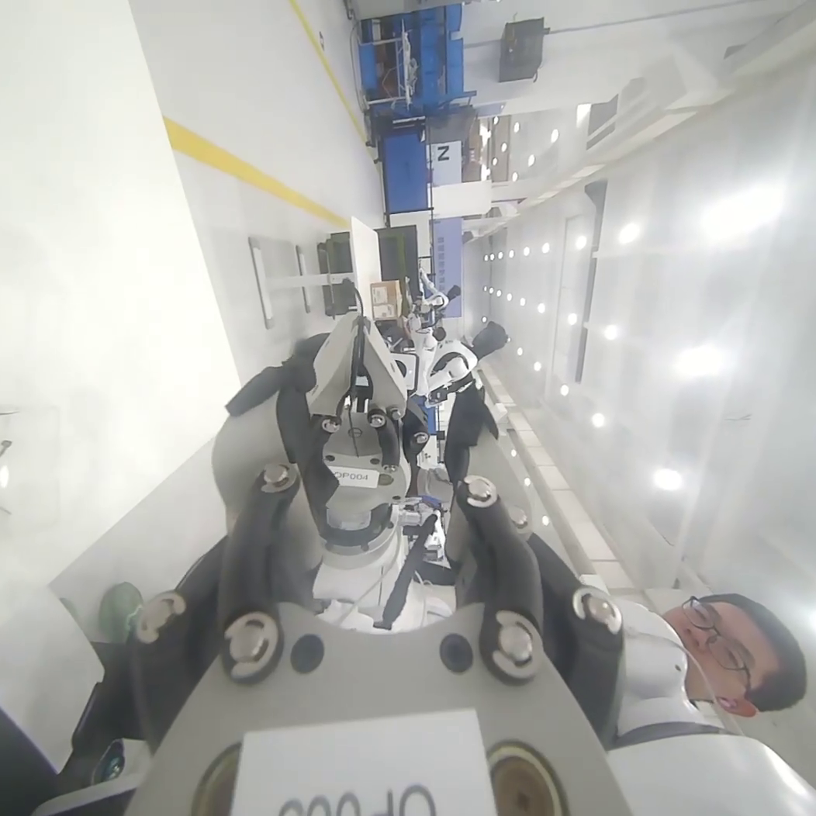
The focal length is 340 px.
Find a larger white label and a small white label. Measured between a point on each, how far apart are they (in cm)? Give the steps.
Larger white label: at (372, 764), depth ≈ 4.7 cm
Small white label: at (354, 478), depth ≈ 20.7 cm
Difference across the image ≈ 2.0 cm
Depth difference = 20.7 − 4.7 = 16.0 cm
Distance = √(difference across the image² + depth difference²) = √(2.0² + 16.0²) = 16.1 cm
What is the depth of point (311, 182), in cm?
300.2
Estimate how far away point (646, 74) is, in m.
4.245
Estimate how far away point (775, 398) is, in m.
3.350
